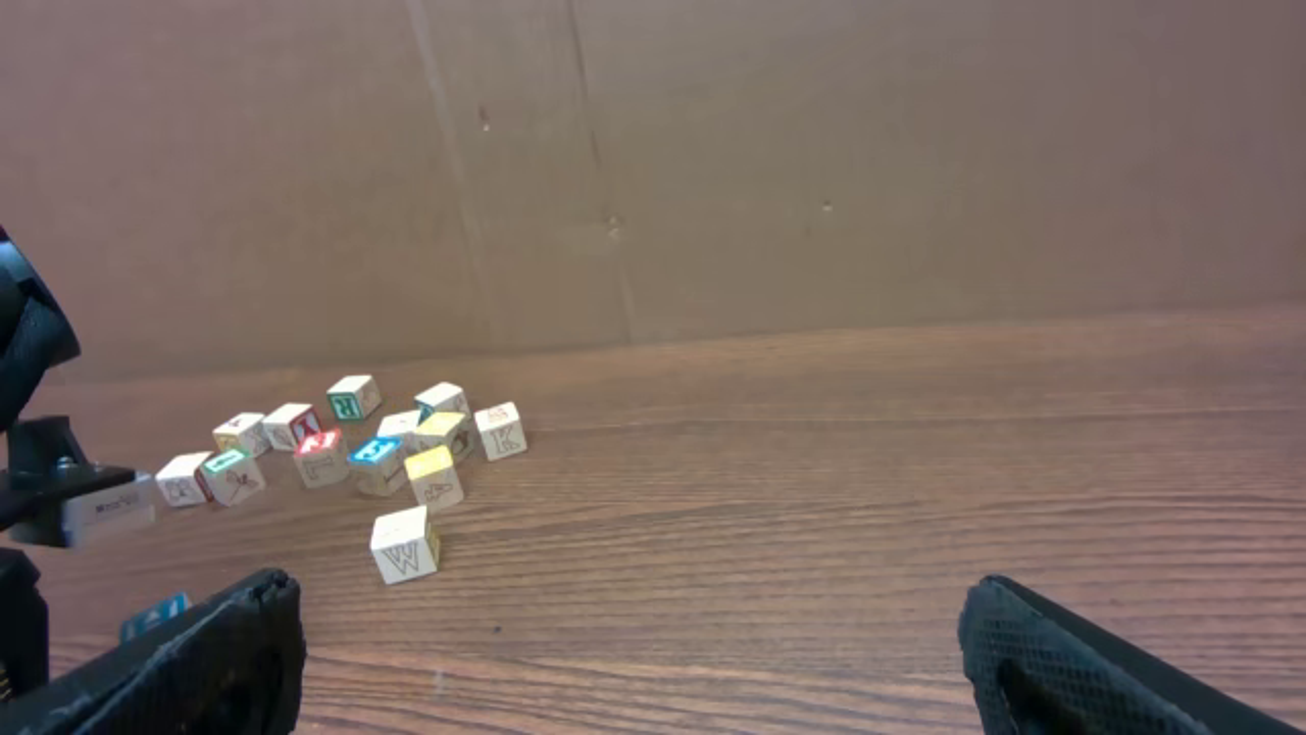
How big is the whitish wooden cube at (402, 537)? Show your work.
Real size ≈ 3.8 cm
Endpoints: (397, 514), (413, 577)
Size in pixels = sqrt((413 - 397)^2 + (577 - 514)^2) = 65 px
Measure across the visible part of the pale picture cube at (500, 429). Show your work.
Real size ≈ 3.7 cm
Endpoints: (493, 406), (507, 453)
Size in pixels = sqrt((507 - 493)^2 + (453 - 406)^2) = 49 px
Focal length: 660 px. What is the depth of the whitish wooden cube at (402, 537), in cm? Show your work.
Depth = focal length * real size / size in pixels = 660 * 3.8 / 65 = 38.6 cm
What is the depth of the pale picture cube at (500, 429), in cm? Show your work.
Depth = focal length * real size / size in pixels = 660 * 3.7 / 49 = 49.8 cm
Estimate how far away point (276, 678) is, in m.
0.088
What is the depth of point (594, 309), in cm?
65.5
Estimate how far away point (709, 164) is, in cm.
57.5
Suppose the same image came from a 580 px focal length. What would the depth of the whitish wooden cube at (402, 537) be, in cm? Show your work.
Depth = focal length * real size / size in pixels = 580 * 3.8 / 65 = 33.9 cm
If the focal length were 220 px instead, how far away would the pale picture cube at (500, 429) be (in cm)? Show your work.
Depth = focal length * real size / size in pixels = 220 * 3.7 / 49 = 16.6 cm
